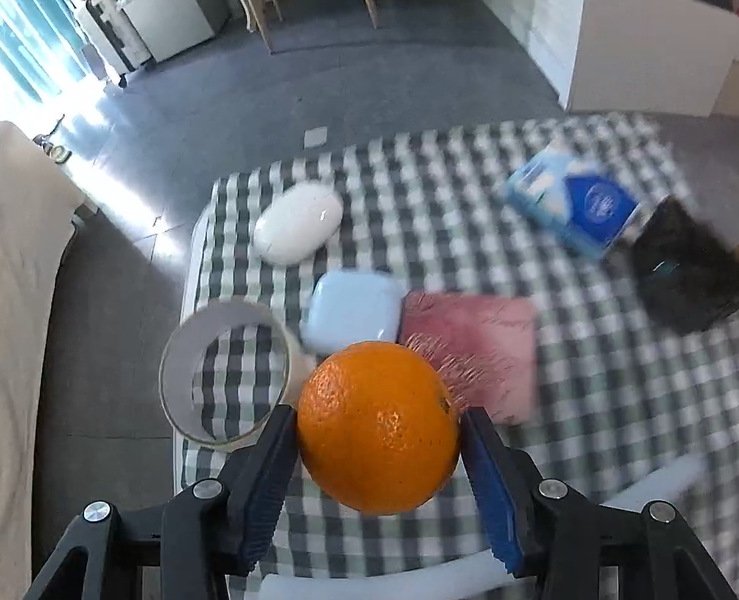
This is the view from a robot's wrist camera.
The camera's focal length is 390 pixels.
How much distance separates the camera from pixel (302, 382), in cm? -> Roughly 19.5 centimeters
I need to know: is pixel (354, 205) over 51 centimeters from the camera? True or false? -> False
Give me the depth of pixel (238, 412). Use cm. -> Roughly 20.6 centimeters
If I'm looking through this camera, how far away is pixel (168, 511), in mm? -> Roughly 64 millimeters
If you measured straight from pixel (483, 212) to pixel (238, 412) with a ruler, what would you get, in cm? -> Roughly 18.8 centimeters
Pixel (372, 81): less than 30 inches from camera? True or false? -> False
